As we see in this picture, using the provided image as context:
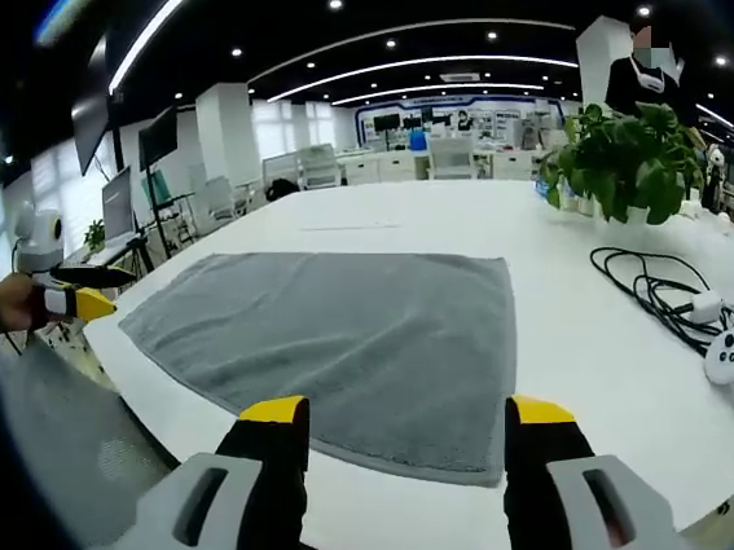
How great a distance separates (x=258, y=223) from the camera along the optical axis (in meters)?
0.91

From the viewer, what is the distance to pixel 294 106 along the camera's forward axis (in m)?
5.68

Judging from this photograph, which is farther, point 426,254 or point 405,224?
point 405,224

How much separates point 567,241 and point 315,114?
23.522 feet

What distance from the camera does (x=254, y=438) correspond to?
7.5cm

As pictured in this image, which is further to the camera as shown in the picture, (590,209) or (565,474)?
(590,209)

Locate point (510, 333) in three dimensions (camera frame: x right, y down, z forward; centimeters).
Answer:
(15.2, 6.3, 25.9)

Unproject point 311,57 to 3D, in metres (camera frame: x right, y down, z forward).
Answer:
(-1.098, -3.762, 3.585)

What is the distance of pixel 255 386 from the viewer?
0.25 meters

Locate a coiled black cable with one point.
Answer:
[645,293]

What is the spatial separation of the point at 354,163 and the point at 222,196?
189.6 centimetres

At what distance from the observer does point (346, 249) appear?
54.0cm

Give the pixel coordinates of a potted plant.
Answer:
(625,159)

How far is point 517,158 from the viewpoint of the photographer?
2244 mm

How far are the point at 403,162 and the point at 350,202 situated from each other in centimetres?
203.1

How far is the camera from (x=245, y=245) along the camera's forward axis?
0.70 meters

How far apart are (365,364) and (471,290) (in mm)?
175

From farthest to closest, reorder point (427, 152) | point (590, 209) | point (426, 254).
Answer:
point (427, 152)
point (590, 209)
point (426, 254)

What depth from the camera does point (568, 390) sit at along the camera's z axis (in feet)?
0.58
